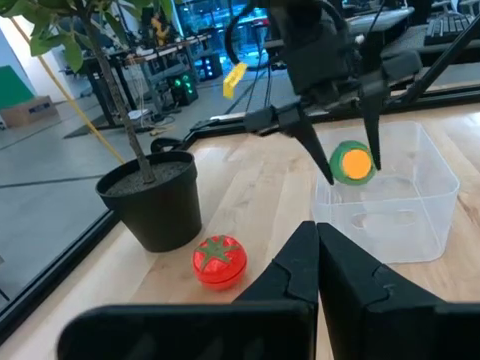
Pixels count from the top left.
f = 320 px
[request] In standard image coordinates, is the x value of the dark pot at (159, 211) less than half the image width?
[reply] yes
[request] Were the potted plant at (148, 190) dragged directly toward the gripper, would it drift left or right in this view?
[reply] right
